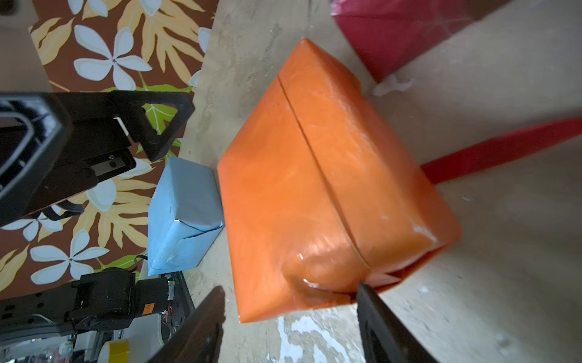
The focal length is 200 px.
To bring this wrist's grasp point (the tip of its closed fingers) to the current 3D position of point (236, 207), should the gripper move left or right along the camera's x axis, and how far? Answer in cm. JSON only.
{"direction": "left", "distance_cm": 4.3}

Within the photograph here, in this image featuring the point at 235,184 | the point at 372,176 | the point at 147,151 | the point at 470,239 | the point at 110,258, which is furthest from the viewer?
the point at 110,258

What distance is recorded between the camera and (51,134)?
0.291ft

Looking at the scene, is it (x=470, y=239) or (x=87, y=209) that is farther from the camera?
(x=87, y=209)

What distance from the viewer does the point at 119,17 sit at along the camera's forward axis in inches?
19.24

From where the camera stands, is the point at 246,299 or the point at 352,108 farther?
the point at 246,299

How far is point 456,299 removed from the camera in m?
0.120

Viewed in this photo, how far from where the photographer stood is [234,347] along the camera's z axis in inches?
10.36

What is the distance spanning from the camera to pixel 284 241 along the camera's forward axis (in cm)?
11.8

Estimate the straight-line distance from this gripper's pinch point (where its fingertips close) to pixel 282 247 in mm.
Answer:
28

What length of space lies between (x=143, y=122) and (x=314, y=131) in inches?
6.96

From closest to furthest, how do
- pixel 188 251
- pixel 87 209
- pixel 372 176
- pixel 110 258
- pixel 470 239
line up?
pixel 372 176 → pixel 470 239 → pixel 188 251 → pixel 87 209 → pixel 110 258

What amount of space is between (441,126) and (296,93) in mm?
101

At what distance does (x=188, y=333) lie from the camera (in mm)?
66

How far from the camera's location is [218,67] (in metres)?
0.470

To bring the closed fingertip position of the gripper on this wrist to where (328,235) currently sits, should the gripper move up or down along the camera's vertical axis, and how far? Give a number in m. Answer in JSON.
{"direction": "up", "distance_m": 0.026}

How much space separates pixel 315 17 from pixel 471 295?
294mm

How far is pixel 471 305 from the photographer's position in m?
0.115

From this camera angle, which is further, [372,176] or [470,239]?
[470,239]

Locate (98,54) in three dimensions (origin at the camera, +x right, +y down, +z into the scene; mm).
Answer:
(-455, -281, 484)

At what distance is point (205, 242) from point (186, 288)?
0.140 meters

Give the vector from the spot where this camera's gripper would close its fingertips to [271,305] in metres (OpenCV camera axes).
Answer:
(-0.011, 0.018, 0.024)

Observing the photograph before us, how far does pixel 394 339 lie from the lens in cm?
6.4

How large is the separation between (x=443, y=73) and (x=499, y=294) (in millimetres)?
132

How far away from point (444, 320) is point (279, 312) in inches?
3.90

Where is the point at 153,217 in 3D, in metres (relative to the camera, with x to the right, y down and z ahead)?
(-0.241, 0.060, 0.360)

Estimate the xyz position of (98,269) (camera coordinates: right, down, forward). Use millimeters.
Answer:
(-566, 244, 603)
